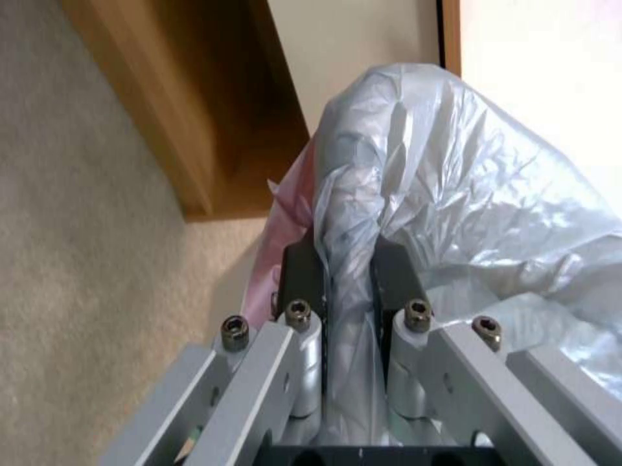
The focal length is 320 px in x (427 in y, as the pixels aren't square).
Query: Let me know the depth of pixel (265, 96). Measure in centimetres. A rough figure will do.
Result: 65 centimetres
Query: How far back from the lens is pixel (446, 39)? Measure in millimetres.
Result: 256 millimetres
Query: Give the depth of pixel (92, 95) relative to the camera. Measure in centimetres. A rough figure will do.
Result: 40 centimetres
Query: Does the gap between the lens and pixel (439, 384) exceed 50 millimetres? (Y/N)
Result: Y
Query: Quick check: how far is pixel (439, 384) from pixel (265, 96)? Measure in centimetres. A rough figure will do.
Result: 63 centimetres
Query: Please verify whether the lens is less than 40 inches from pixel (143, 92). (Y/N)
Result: Y
